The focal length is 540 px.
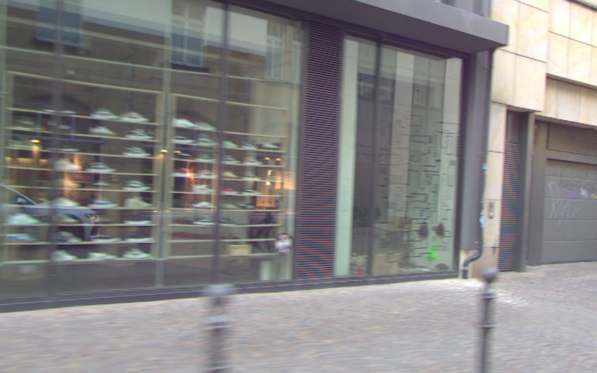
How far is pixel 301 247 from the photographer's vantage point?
25.8ft

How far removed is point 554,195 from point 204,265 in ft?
28.5

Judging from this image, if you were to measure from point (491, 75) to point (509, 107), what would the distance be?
1.27 meters

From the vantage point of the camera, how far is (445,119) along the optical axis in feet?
32.8

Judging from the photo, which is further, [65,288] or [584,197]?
[584,197]

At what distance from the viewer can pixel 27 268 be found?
6.93 meters

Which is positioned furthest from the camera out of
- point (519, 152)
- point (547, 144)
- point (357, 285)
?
point (547, 144)

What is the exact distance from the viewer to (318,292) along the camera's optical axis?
7.57m

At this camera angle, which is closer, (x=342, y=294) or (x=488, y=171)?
(x=342, y=294)

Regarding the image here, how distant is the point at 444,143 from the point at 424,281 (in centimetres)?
259

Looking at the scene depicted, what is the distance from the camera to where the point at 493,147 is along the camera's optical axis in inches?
406

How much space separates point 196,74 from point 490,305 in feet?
25.5

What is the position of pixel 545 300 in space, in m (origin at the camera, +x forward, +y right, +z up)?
(8.02, 3.53, -1.57)

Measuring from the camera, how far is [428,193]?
33.9 feet

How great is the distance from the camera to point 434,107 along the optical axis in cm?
1026

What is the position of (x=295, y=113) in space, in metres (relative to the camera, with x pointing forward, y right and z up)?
(7.74, -0.05, 0.99)

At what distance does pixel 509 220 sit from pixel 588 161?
4105 millimetres

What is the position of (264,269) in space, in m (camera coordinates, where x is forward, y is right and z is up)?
(7.82, -0.50, -1.15)

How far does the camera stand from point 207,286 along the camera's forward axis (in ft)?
22.9

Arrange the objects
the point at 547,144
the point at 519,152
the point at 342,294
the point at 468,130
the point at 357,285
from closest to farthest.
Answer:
the point at 342,294 < the point at 357,285 < the point at 468,130 < the point at 519,152 < the point at 547,144

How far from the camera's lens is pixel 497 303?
7581mm

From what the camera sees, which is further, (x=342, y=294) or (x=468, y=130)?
(x=468, y=130)

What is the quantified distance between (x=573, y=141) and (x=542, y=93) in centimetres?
212
